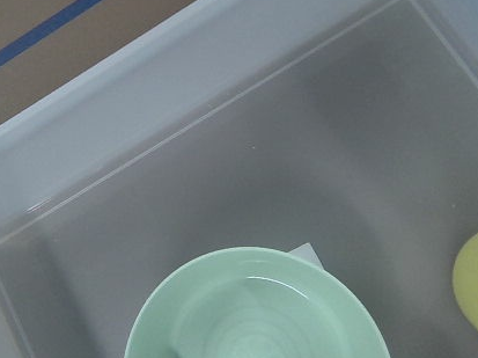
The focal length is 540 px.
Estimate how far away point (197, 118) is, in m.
0.310
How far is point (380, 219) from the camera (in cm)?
28.1
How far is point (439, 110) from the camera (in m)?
0.284
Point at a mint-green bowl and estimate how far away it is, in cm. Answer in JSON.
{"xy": [248, 328], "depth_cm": 28.1}
